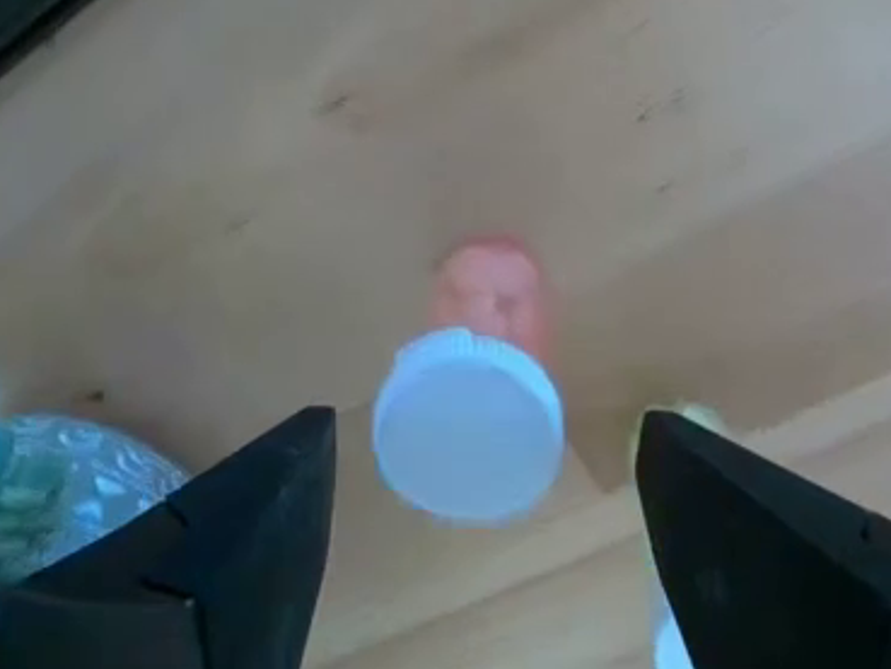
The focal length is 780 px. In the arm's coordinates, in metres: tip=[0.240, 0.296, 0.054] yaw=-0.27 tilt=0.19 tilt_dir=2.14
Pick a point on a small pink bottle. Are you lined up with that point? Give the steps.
Small pink bottle: at (469, 409)
Spot straight below the gripper: (492, 449)
Offset right in the picture ~ -0.002 m
Offset up in the picture ~ 0.008 m
Picture right, in the arm's axes = (cos(yaw), sin(yaw)) = (cos(-0.27), sin(-0.27)) = (0.964, -0.267)
Picture up, in the arm's axes = (-sin(yaw), cos(yaw)) = (0.267, 0.964)
Move = offset right * picture right + offset up * picture up = -0.002 * (0.964, -0.267) + 0.008 * (0.267, 0.964) = (0.000, 0.008) m
New position = tip + move = (0.240, 0.296) + (0.000, 0.008) = (0.240, 0.304) m
Length of the move = sqrt(0.000**2 + 0.008**2) = 0.008 m
Lined up (within 0.02 m)? 0.008 < 0.02, so yes
